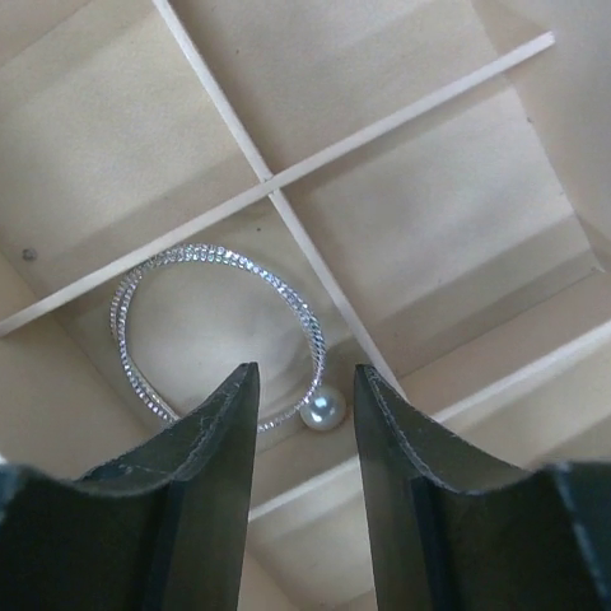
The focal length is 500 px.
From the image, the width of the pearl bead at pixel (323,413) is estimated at 0.015m.
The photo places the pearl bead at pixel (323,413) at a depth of 0.163m.
